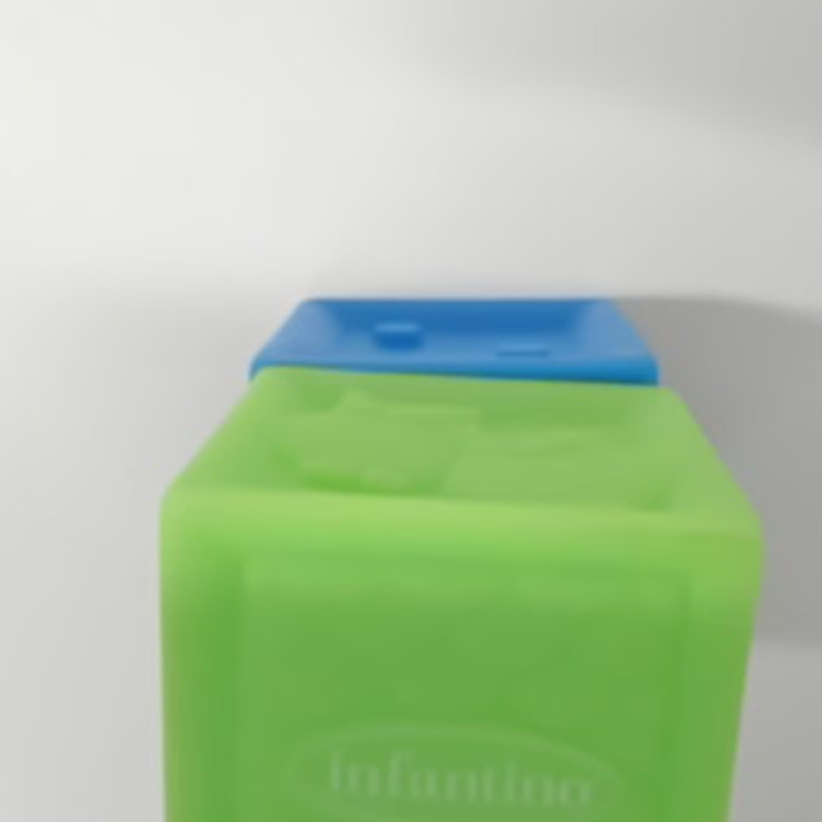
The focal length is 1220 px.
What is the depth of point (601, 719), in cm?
11.3
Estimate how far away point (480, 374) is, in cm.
16.2
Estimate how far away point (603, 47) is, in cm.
19.7
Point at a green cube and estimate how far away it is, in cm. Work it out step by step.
Pixel: (459, 601)
Edge pixels: (164, 681), (739, 709)
Apparent size = √((739 − 164)² + (709 − 681)²) = 576 px
Physical size ≈ 5.3 cm
Depth = focal length × physical size ÷ apparent size = 1220 × 5.3 ÷ 576 = 11.2 cm
